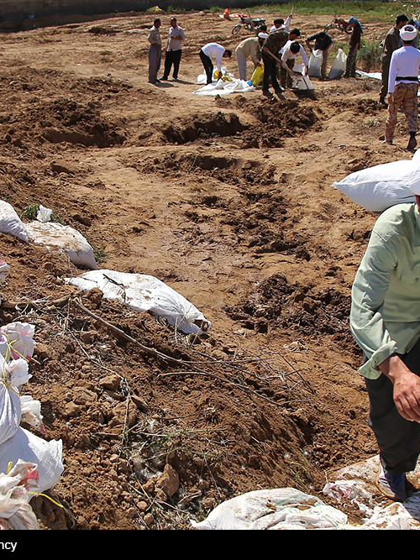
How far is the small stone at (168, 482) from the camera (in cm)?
217.0
